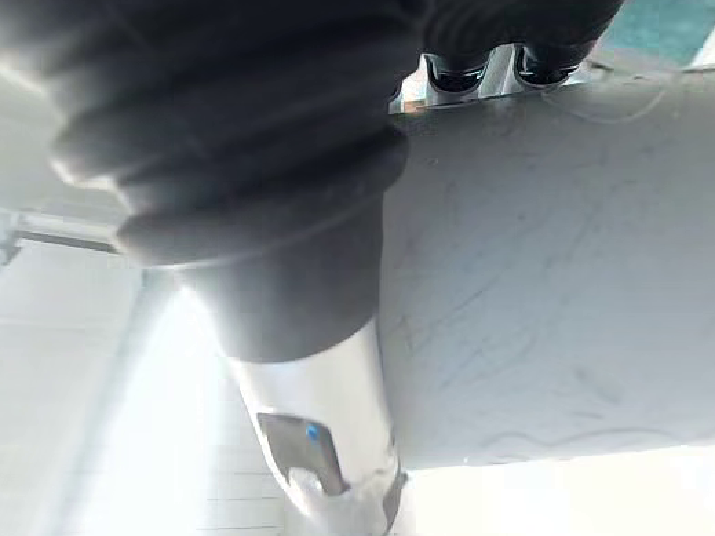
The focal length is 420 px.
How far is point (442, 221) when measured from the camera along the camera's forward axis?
0.279ft

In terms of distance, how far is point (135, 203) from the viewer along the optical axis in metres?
0.058

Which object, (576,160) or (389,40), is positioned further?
(576,160)

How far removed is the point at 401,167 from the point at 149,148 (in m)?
0.035

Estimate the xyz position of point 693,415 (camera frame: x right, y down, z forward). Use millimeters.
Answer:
(66, 29, 86)

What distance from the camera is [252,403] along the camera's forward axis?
0.079 m

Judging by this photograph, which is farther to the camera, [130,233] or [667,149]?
[667,149]

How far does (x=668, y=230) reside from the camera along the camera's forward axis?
84mm

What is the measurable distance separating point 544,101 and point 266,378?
78 millimetres

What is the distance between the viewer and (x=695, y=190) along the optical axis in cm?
8.4

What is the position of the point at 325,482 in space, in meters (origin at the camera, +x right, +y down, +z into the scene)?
(-0.006, 0.043, 0.084)

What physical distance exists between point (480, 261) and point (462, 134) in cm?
2.7

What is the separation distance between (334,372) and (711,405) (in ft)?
0.245

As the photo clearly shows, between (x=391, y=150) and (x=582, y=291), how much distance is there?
0.162 ft

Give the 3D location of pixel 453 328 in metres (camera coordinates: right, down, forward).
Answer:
(0.019, 0.012, 0.085)

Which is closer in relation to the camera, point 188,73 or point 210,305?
point 188,73

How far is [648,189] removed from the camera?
84 mm

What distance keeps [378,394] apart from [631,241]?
5.7 cm

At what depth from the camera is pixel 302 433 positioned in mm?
79

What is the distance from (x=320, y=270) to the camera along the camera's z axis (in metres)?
0.065

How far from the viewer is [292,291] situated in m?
0.065
